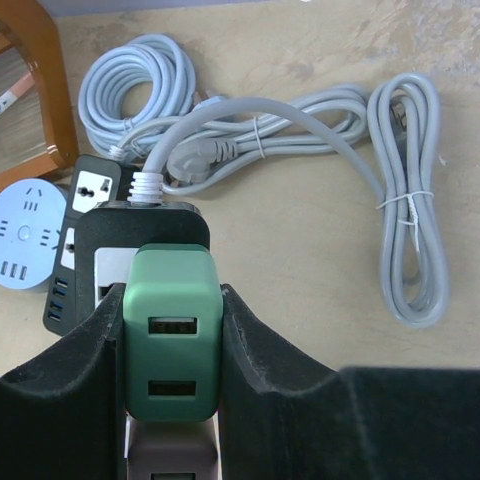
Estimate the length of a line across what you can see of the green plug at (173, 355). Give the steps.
Actual span ≈ 5.3 cm
Opposite edges: (173, 245), (173, 421)
Span in pixels = 421 - 245 = 176 px
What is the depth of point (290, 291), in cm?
34.5
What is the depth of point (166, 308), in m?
0.11
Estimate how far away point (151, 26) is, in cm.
43.6
